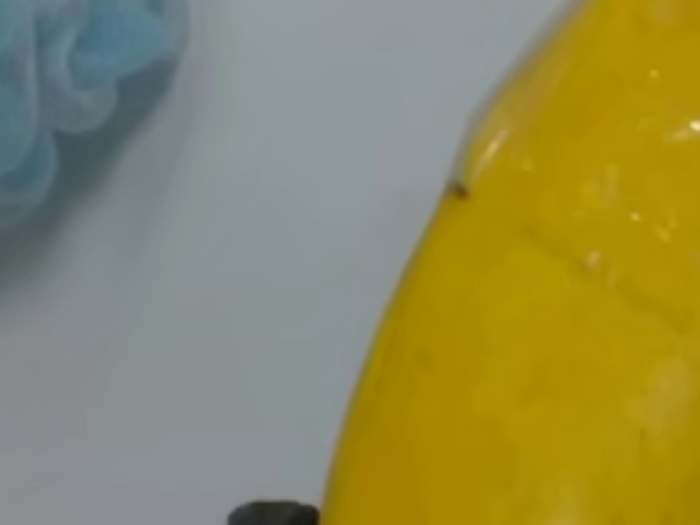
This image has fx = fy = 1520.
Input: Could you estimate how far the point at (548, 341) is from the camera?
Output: 9.2 cm.
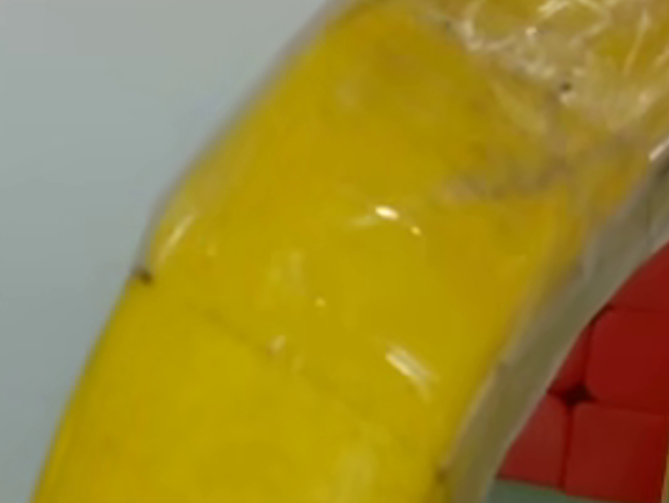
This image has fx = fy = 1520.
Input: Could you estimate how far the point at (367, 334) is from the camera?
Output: 9.6 cm.
